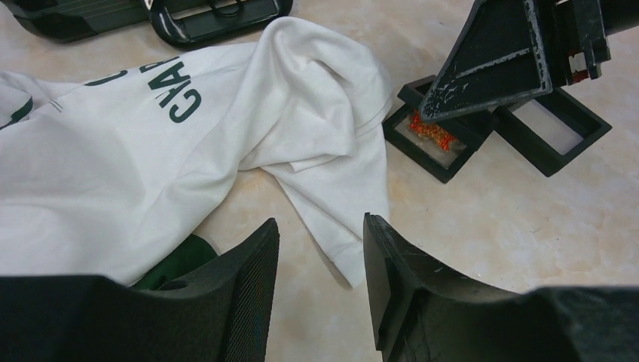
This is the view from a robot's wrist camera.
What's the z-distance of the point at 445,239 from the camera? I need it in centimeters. 23.2 cm
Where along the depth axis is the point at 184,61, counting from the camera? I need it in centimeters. 24.9 cm
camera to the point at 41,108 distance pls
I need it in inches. 8.1 in
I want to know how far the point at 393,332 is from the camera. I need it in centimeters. 8.4 cm
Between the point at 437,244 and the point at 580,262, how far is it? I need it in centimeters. 10.3 cm
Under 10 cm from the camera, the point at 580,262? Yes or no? No
